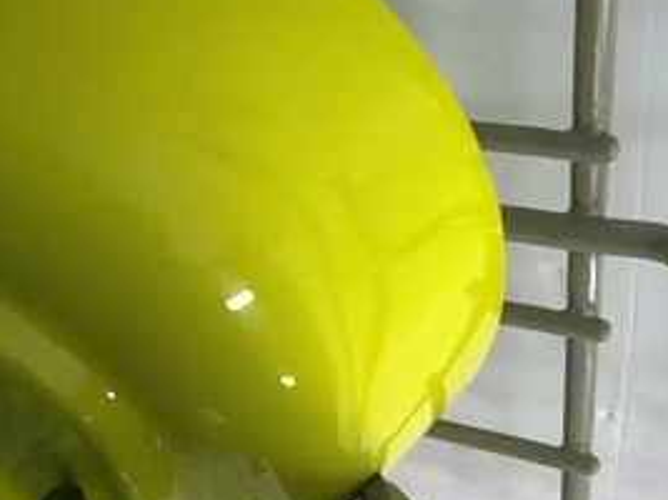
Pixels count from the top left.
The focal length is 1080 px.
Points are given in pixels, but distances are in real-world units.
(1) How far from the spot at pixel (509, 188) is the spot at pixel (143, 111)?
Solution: 9.4 cm
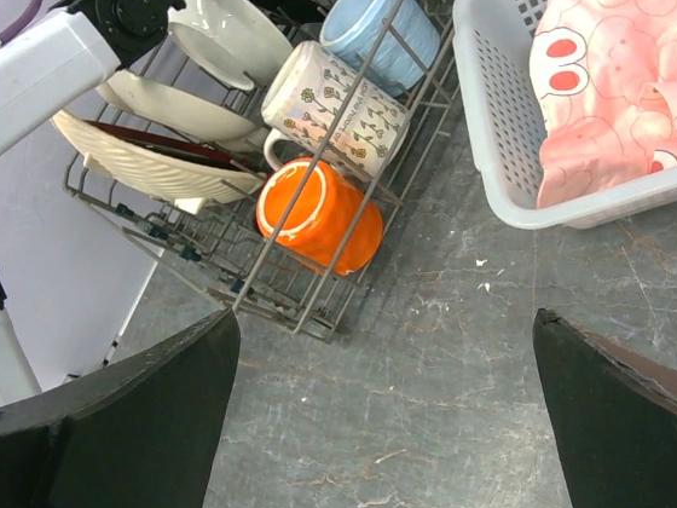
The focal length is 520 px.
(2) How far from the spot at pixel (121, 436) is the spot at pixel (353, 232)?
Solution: 38.6 cm
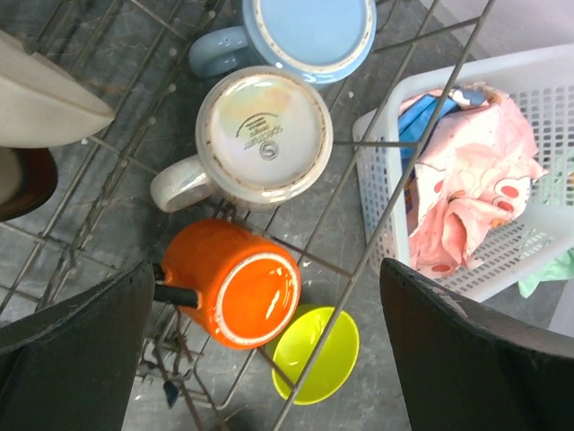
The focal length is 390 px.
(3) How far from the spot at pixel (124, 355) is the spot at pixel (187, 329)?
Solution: 30.2 cm
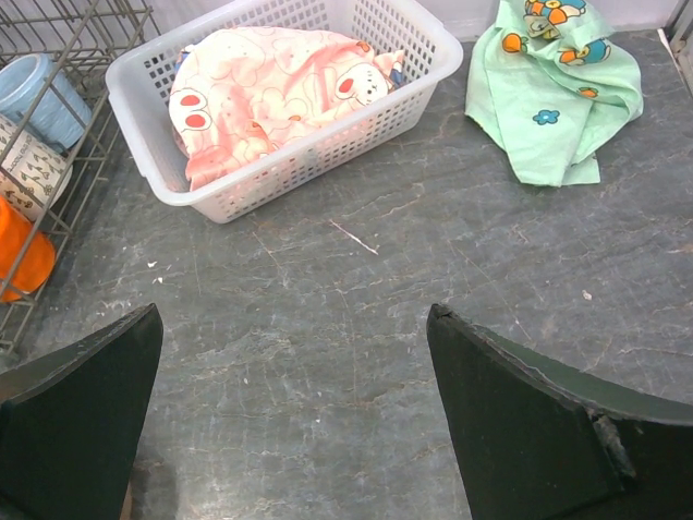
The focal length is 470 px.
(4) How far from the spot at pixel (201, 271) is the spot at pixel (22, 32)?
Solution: 52.1 cm
